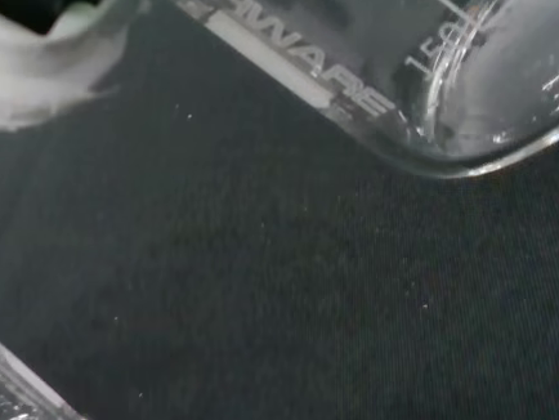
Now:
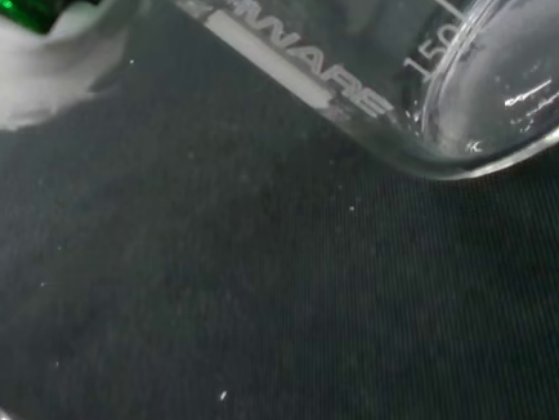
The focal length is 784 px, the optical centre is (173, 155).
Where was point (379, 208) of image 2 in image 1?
[457, 311]
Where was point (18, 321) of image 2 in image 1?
[91, 349]
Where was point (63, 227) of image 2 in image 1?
[132, 266]
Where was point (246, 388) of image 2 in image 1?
out of view
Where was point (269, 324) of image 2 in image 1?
[356, 396]
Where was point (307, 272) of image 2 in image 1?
[390, 356]
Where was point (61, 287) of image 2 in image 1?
[135, 324]
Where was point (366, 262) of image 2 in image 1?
[447, 357]
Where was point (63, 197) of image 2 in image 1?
[128, 236]
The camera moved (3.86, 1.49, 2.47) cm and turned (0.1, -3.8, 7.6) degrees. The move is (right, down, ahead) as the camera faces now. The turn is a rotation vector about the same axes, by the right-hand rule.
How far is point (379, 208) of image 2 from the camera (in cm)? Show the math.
Same point in image 1: (457, 311)
Lens distortion: small
Corrected for the turn = (457, 311) rotated by (-0.1, 3.8, -7.6) degrees = (536, 273)
Disparity in x = 536 − 379 = 157 px
Pixels from centre = 536 − 173 = 363 px
Depth = (focal length × move right − pixels from centre × move ahead) ÷ disparity = (784 × 3.86 − 363 × 2.47) ÷ 157 = (3026.24 − 896.61) ÷ 157 = 2129.63 ÷ 157 = 13.6 cm
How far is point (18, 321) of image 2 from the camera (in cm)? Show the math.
Same point in image 1: (91, 349)
Lens distortion: small
Corrected for the turn = (91, 349) rotated by (-0.1, 3.8, -7.6) degrees = (169, 355)
Disparity in x = 169 − 18 = 151 px
Pixels from centre = 169 − 173 = -4 px
Depth = (focal length × move right − pixels from centre × move ahead) ÷ disparity = (784 × 3.86 − (-4) × 2.47) ÷ 151 = (3026.24 − (-9.88)) ÷ 151 = 3036.12 ÷ 151 = 20.1 cm
